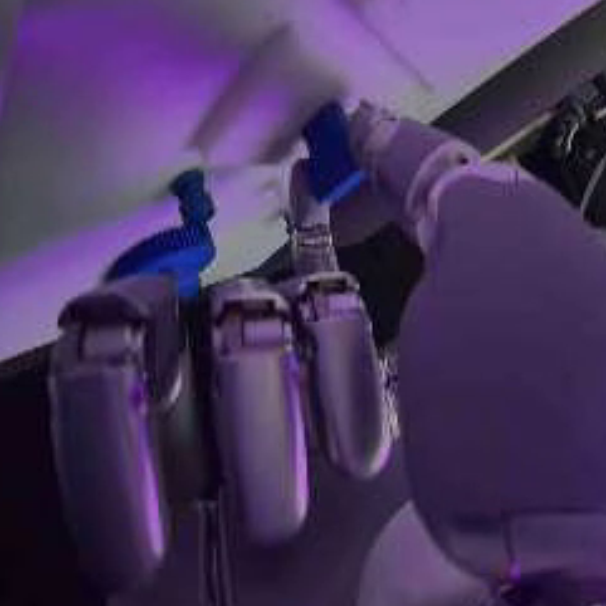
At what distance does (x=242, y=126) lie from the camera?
0.359 ft

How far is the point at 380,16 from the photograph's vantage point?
0.085 m

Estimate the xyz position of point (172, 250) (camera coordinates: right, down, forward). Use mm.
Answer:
(-63, -18, 159)

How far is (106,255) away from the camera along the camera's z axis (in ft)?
0.484

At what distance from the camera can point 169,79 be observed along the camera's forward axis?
0.264 ft

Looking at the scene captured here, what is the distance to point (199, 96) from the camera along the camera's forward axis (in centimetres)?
9.3

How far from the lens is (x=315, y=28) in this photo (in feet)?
0.284

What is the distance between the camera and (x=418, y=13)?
0.290 ft

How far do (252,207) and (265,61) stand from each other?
11.0 cm

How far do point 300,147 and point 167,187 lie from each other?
0.058 metres

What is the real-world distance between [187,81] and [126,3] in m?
0.030

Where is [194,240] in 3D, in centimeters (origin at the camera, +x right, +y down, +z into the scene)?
(-5.4, -2.3, 16.6)

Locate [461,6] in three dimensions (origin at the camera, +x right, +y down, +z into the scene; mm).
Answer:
(52, -84, 91)

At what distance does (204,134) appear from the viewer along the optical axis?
108 millimetres

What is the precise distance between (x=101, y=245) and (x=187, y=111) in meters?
0.071

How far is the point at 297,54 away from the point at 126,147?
57 millimetres

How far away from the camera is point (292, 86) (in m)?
0.106

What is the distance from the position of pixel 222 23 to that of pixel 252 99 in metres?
0.029
